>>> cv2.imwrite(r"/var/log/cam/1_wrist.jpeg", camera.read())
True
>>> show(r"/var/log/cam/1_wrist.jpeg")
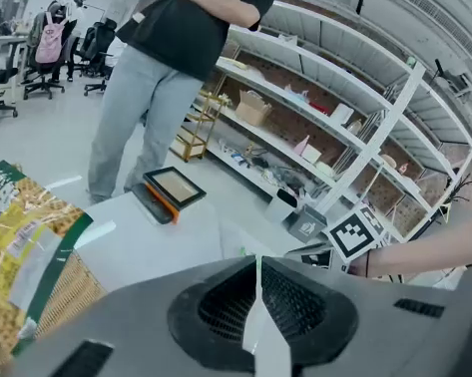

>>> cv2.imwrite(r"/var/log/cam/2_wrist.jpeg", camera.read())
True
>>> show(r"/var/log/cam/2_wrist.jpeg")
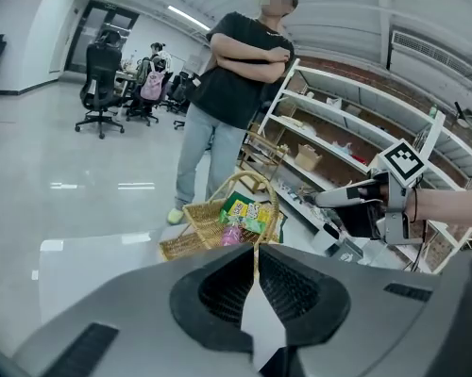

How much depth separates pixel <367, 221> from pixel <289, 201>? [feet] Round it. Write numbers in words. five feet
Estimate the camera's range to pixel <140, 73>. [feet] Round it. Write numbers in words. five feet
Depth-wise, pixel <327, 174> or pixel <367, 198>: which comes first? pixel <367, 198>
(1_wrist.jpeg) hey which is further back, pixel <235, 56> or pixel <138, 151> pixel <235, 56>
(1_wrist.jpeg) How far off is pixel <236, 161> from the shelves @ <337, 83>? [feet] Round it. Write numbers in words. four feet
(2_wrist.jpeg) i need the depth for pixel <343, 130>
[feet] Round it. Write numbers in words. five feet
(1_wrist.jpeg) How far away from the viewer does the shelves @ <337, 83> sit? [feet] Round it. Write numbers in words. three feet
